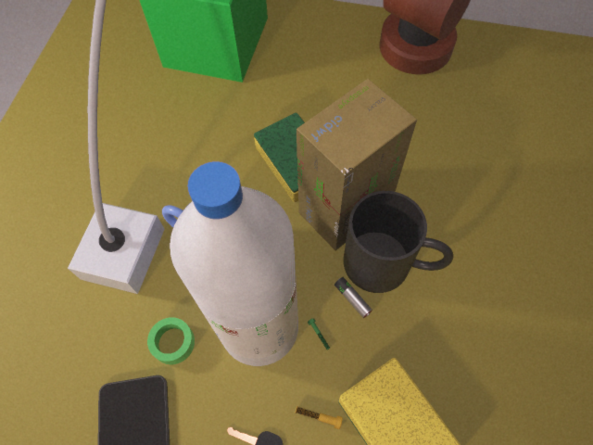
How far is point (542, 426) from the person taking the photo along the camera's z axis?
524 millimetres

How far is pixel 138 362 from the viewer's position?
561 mm

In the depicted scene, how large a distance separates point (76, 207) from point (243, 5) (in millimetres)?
332

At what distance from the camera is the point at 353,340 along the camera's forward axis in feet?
1.859

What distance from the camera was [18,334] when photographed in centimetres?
57.7

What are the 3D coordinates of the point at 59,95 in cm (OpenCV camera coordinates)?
(-33.4, -17.9, 72.8)

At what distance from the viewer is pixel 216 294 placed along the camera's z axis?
0.347 metres

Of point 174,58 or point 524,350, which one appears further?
point 174,58

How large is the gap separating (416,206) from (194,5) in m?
0.362

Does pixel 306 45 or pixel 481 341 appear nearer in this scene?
pixel 481 341

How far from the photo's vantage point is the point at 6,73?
5.324 feet

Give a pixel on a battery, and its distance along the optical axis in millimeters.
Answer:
(353, 298), 574 millimeters

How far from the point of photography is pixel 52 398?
54.6 cm

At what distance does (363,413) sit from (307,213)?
231 millimetres

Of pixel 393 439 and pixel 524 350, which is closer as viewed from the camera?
pixel 393 439

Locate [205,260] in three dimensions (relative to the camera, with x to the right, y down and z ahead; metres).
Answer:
(-0.059, 0.025, 0.332)

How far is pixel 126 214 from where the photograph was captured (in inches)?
23.49

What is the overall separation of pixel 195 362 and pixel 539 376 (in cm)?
36.8

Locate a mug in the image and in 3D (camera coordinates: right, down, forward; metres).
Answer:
(388, 236), at (0.110, 0.017, 0.617)
